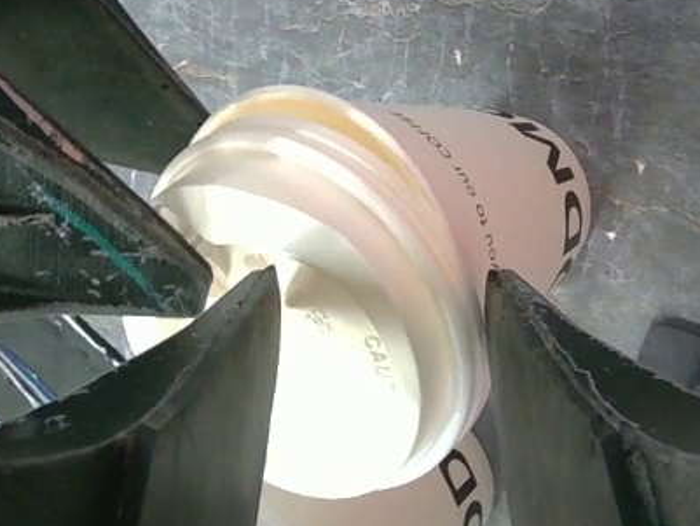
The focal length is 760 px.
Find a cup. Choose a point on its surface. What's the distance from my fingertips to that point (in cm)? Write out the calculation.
Where the fingertips would meet: pixel (381, 285), depth ≈ 15.0 cm
Cup: pixel (384, 198), depth ≈ 13.9 cm
Forward = object depth - fingertip depth = 13.9 - 15.0 = -1.1 cm
Right of the fingertips ≈ 0.1 cm
Down from the fingertips ≈ -1.7 cm
Straight-line distance = sqrt(forward^2 + right^2 + down^2) = sqrt((-1.1)^2 + 0.1^2 + (-1.7)^2) = 2.0 cm
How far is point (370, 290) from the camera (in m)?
0.135
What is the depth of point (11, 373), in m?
0.474
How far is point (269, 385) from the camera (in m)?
0.133
